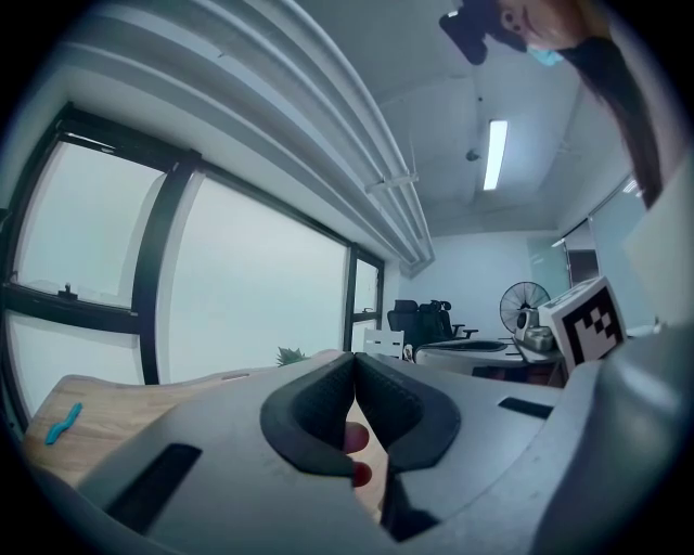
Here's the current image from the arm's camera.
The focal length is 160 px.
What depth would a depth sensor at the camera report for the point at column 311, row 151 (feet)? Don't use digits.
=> Three feet
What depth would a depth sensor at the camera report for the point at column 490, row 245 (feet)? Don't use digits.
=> Eight feet
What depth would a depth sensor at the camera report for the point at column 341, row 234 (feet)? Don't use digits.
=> Six feet
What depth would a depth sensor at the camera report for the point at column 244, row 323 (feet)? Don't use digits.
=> Three feet
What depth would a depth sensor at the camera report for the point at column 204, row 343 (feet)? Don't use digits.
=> Two feet
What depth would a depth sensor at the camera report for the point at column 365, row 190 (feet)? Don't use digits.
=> Four feet
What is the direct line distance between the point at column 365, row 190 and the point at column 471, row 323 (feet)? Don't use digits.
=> Nine feet
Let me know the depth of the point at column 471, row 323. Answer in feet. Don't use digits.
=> Eight feet
